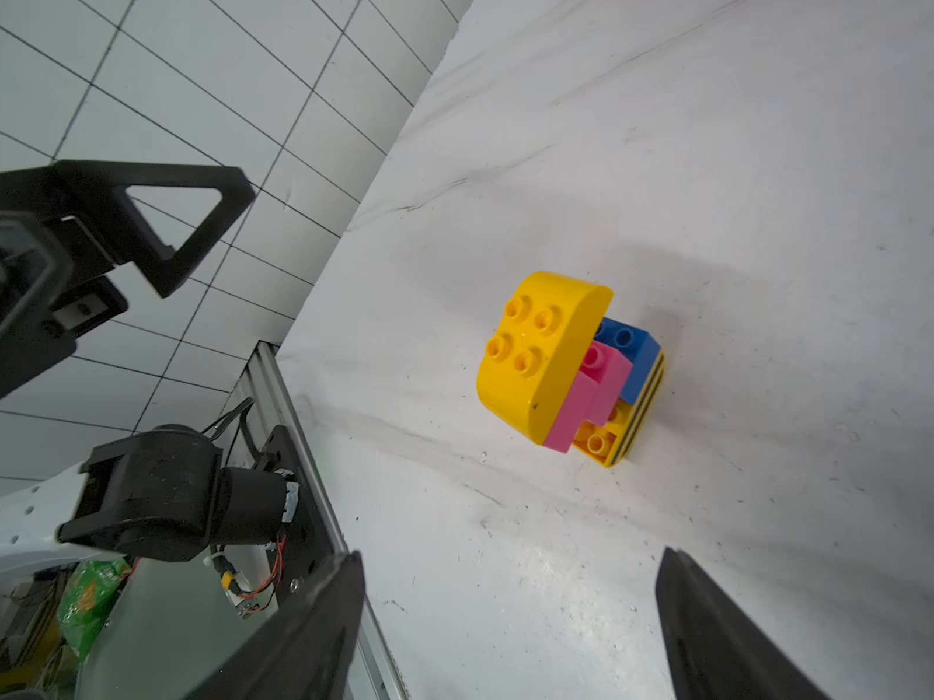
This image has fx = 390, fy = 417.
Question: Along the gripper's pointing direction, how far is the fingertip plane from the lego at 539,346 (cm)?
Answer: 7.3 cm

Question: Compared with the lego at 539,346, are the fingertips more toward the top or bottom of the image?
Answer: Bottom

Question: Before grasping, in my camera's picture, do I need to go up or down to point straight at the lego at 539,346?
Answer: Up

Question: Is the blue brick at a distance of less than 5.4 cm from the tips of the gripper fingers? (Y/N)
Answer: N

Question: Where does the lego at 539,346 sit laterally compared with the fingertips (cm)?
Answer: Right by 1.0 cm

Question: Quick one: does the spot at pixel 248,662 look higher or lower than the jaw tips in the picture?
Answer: Lower

